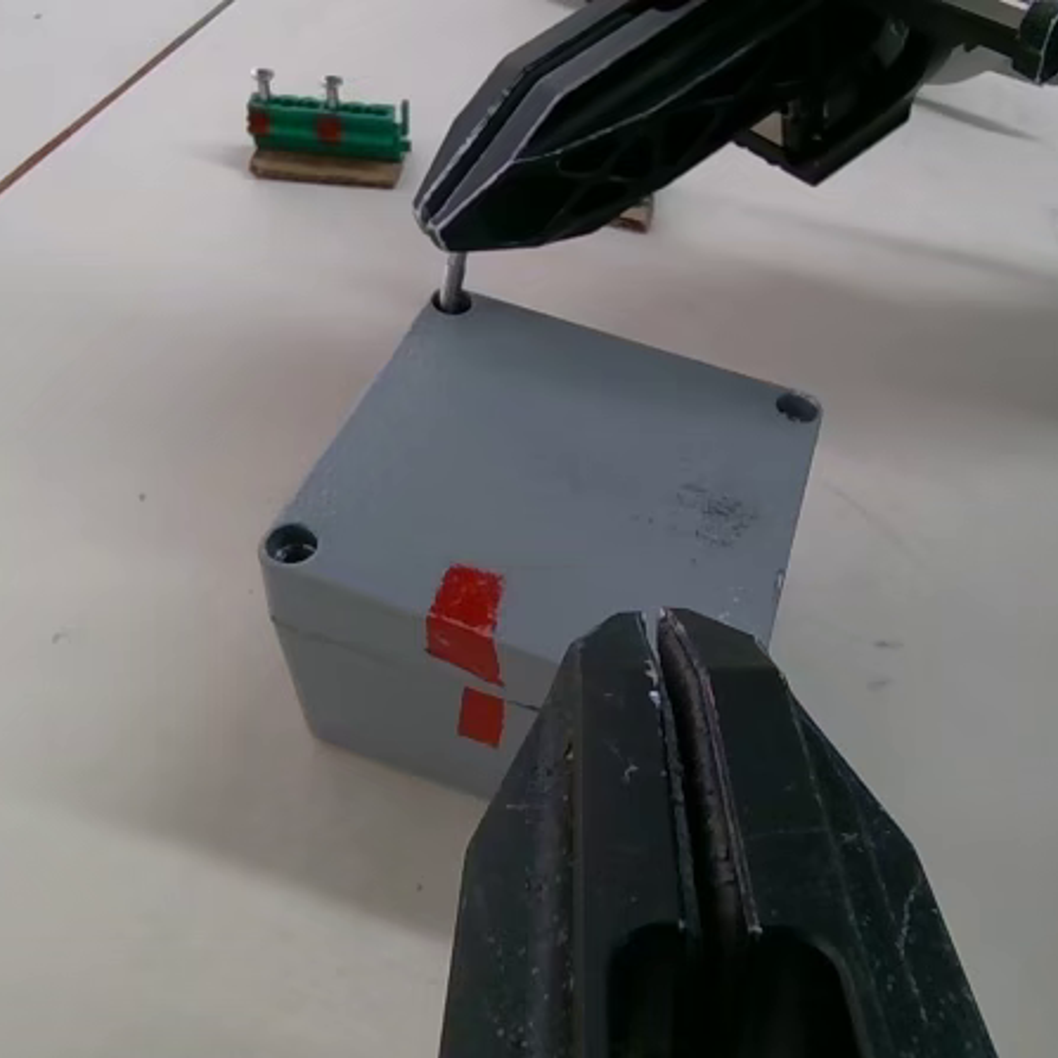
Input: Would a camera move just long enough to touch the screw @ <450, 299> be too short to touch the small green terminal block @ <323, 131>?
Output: yes
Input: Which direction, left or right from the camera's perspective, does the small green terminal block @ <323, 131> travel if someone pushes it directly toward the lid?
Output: right
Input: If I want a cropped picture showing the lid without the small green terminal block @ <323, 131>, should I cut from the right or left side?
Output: left
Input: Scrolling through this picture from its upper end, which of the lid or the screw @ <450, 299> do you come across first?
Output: the screw
